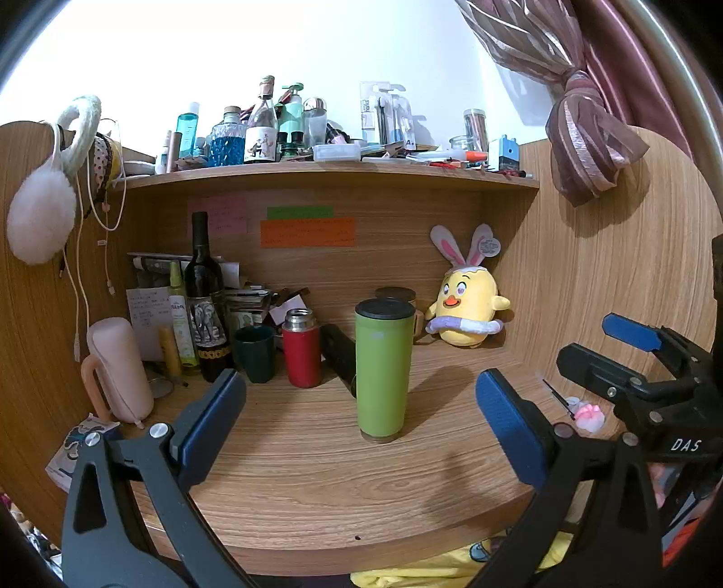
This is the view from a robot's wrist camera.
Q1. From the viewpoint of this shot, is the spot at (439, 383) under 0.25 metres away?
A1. No

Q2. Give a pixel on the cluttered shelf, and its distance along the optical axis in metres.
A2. (335, 174), 0.394 metres

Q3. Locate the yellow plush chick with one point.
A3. (468, 312)

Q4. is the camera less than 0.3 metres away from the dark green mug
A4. No

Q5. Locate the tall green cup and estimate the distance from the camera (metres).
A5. (383, 371), 0.290 metres

